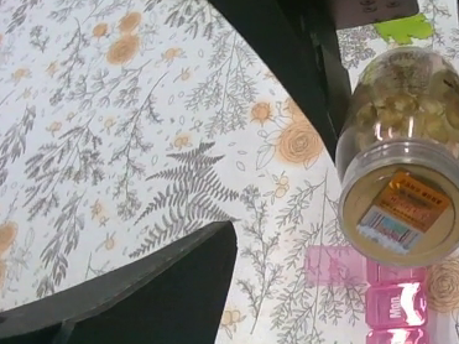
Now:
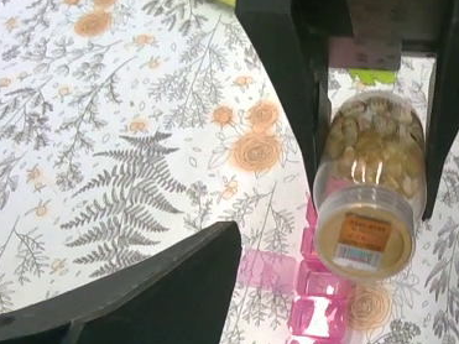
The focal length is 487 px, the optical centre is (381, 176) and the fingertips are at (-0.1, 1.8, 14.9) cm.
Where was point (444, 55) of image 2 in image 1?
out of view
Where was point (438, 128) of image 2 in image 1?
out of view
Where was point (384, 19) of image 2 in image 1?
out of view
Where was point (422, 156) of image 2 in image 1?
out of view
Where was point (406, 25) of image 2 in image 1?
out of view
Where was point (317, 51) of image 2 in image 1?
[310, 7]
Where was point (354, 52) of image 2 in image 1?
[357, 1]
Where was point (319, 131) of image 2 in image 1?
[334, 102]
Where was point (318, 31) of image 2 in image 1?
out of view
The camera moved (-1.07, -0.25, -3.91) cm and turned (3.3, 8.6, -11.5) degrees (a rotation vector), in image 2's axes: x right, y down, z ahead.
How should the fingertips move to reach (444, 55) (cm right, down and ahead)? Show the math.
In image 1: out of view, so can't triangulate
Depth ≈ 18.7 cm
Right of the camera = (x - centre x) · depth / focal length = (444 - 381) · 18.7 / 487 = 2.4 cm
Down from the camera = (y - centre y) · depth / focal length = (55 - 176) · 18.7 / 487 = -4.6 cm
Offset = (right, down, depth) - fingertips = (2.4, -4.6, 18.7) - (-0.1, 1.8, 14.9) = (2.5, -6.4, 3.8) cm
If I closed now, would that point be between the fingertips? no
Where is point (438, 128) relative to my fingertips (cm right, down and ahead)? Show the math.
In image 1: out of view, so can't triangulate
Depth ≈ 21.6 cm
Right of the camera = (x - centre x) · depth / focal length = (438 - 381) · 21.6 / 487 = 2.5 cm
Down from the camera = (y - centre y) · depth / focal length = (128 - 176) · 21.6 / 487 = -2.1 cm
Offset = (right, down, depth) - fingertips = (2.5, -2.1, 21.6) - (-0.1, 1.8, 14.9) = (2.6, -3.9, 6.7) cm
If I closed now, would that point be between the fingertips? no
